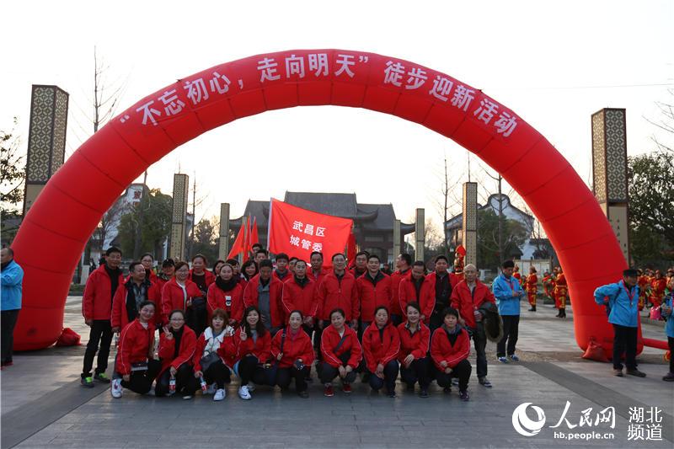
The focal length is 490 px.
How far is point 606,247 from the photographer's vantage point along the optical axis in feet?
22.6

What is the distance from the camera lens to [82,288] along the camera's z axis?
67.9 feet

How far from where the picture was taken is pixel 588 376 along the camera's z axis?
20.0ft

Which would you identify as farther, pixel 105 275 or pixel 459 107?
pixel 459 107

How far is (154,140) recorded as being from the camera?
23.1 ft

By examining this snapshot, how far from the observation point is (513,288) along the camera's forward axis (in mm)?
7234

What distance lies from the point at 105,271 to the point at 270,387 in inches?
91.0

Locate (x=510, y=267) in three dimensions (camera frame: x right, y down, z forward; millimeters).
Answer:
(2517, 622, 7109)

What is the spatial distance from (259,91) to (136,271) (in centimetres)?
319

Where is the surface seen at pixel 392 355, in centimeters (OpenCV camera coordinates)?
(57, 136, 507)

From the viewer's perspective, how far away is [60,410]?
14.4 feet

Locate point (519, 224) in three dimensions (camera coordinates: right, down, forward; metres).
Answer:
(13.36, 0.00, 36.00)

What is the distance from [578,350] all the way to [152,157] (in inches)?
289

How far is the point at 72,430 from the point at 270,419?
1.56 m

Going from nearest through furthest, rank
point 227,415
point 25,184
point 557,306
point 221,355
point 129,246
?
point 227,415 → point 221,355 → point 25,184 → point 557,306 → point 129,246

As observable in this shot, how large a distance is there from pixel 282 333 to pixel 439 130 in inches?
161

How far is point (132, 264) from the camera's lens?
5.60 metres

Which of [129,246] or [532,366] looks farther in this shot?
[129,246]

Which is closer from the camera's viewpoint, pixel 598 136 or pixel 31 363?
pixel 31 363

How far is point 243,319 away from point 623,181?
687cm

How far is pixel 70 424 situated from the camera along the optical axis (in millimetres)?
4035

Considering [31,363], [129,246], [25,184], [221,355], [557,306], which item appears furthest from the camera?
[129,246]

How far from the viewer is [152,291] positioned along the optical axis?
18.5 ft
